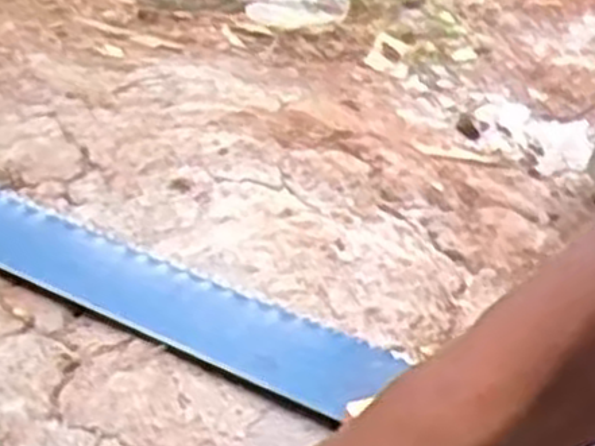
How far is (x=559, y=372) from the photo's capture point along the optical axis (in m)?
0.30

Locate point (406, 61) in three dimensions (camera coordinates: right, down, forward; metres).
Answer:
(0.118, -0.174, 1.166)

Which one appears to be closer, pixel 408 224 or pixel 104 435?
pixel 104 435

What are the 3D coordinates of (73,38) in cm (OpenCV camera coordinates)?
(-22.0, -18.2, 104.6)

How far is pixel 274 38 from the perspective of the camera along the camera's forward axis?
1185 mm

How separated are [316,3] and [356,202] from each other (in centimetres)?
55.4

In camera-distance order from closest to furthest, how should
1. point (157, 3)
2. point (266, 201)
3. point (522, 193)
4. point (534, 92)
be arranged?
1. point (266, 201)
2. point (522, 193)
3. point (534, 92)
4. point (157, 3)

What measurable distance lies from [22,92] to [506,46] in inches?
23.21

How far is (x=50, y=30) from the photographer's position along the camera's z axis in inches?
41.21

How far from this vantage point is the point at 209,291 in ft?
2.13

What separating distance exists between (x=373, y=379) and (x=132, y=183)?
0.24m

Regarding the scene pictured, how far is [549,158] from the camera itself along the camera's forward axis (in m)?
0.97

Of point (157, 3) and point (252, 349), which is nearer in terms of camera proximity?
point (252, 349)

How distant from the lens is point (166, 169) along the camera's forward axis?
770 mm

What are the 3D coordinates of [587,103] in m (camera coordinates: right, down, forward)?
(0.288, -0.119, 1.080)

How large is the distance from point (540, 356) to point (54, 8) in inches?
35.83

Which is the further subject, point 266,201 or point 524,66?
point 524,66

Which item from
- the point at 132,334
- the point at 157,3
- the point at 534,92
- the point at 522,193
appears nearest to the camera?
the point at 132,334

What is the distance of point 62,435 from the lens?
21.78 inches

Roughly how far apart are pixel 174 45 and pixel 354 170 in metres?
0.36

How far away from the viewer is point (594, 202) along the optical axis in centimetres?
90.3

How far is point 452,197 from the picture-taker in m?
0.84

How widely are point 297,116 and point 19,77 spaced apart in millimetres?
237
